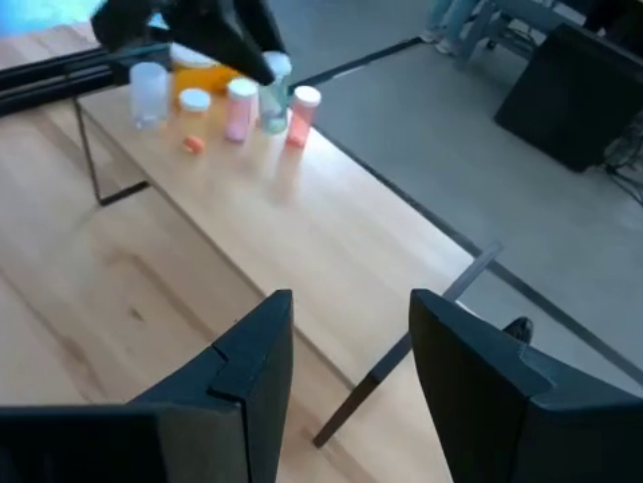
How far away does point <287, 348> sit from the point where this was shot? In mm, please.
92 mm
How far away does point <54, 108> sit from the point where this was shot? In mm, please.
627 mm
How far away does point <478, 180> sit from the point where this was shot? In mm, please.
2200 mm
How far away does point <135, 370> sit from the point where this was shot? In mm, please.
430 mm
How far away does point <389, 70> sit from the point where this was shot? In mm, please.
2685 mm
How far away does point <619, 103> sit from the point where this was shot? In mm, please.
2150 mm
